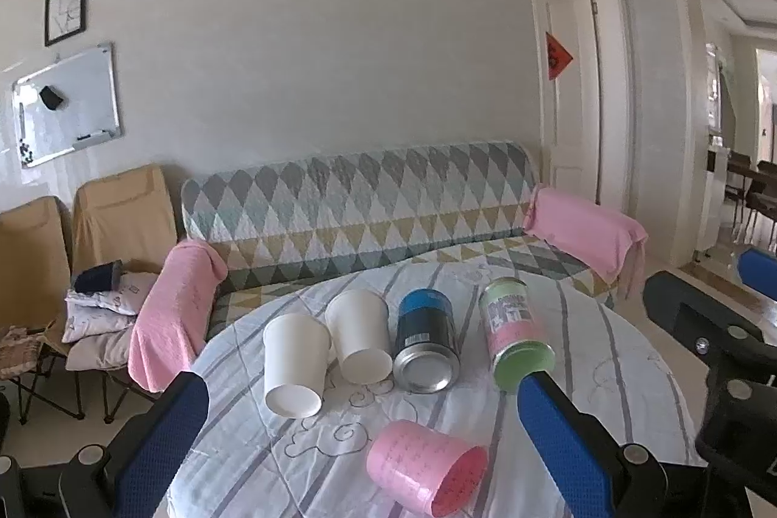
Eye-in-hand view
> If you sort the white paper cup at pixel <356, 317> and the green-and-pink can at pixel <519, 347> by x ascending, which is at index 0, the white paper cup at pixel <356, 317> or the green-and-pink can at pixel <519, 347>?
the white paper cup
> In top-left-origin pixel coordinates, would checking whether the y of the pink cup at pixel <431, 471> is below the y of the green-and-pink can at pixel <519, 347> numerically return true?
no
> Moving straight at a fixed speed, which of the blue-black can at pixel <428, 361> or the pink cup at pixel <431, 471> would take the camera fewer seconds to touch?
the pink cup
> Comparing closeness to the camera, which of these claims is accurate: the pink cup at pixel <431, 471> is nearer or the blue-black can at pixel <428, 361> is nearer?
the pink cup is nearer
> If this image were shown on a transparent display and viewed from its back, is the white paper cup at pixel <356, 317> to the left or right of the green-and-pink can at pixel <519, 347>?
right
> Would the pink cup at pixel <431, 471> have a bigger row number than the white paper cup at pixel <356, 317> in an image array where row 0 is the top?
yes
